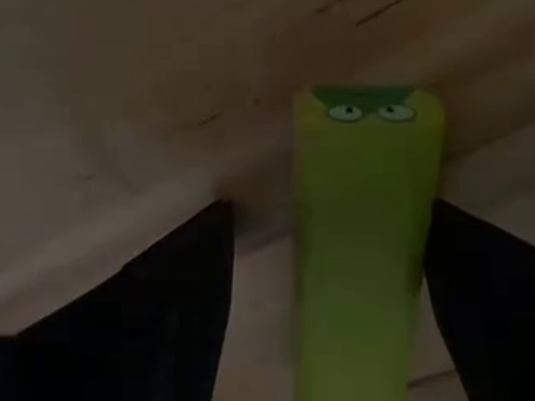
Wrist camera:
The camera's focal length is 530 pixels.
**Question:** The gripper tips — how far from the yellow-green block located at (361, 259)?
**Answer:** 15 millimetres

